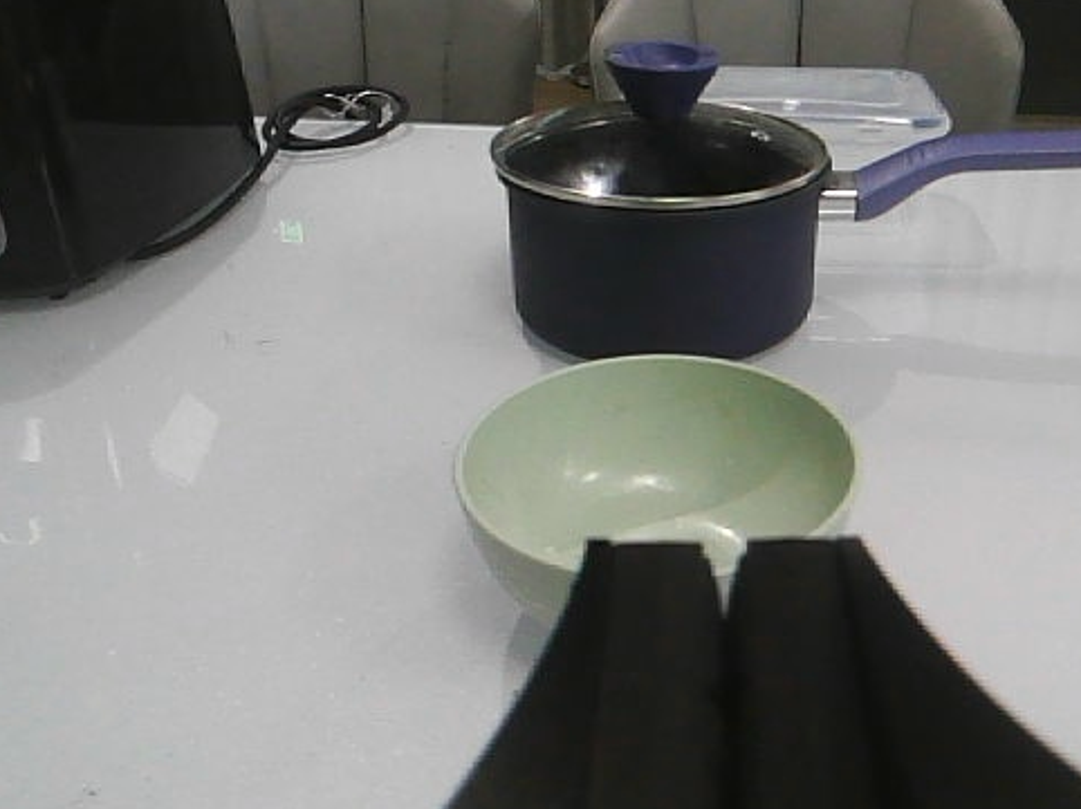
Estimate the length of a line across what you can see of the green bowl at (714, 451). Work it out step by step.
True size ~ 13.4 cm
Edges: (470, 514), (847, 432)
Size in the image = sqrt((847 - 470)**2 + (514 - 432)**2) = 386 px
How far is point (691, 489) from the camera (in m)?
0.43
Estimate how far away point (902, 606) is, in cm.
9.8
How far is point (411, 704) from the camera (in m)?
0.35
